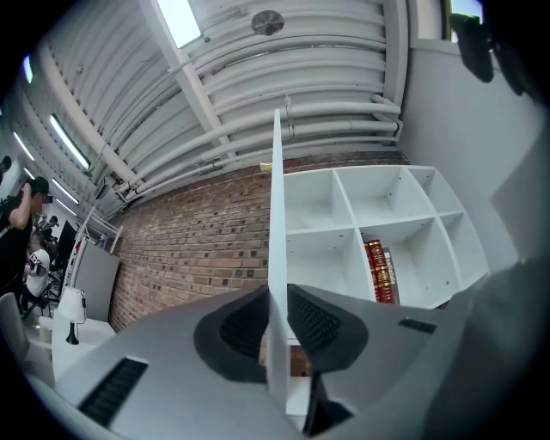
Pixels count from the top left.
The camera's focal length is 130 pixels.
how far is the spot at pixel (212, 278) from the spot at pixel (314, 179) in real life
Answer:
84.2 cm
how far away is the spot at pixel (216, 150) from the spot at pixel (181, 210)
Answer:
72.6 cm
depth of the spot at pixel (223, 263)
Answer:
78.8 cm
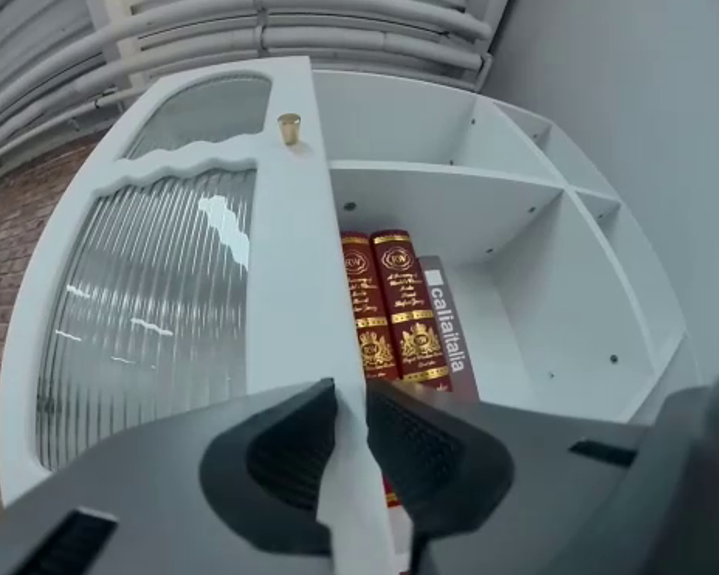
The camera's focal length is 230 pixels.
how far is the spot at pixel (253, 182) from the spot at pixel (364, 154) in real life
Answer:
44.7 cm
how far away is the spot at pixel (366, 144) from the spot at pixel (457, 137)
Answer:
24.3 cm
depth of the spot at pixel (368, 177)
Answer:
23.1 cm
